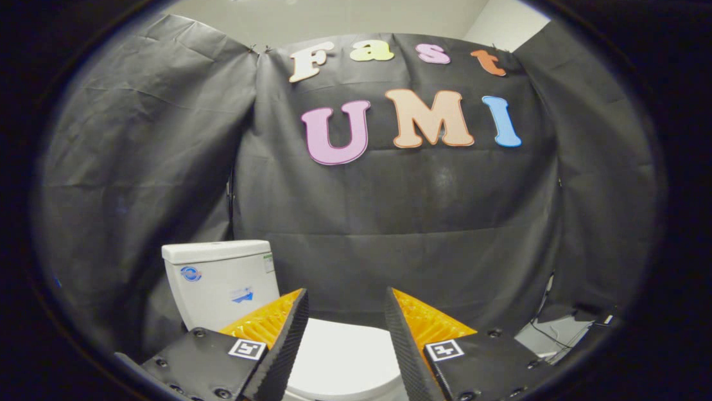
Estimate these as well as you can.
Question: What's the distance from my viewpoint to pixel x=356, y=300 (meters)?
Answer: Close to 0.754 meters.

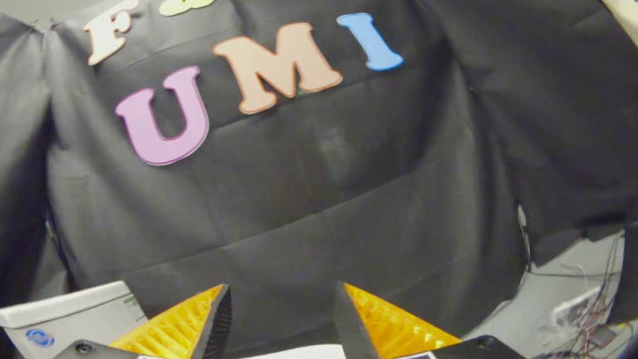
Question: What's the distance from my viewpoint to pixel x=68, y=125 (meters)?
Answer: Close to 0.688 meters.

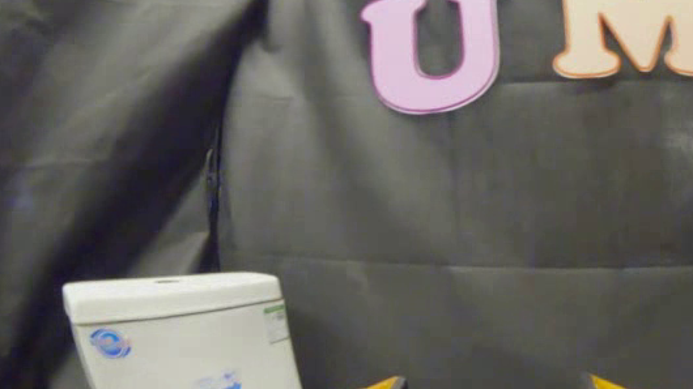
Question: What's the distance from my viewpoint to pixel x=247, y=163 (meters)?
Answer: Close to 0.911 meters.

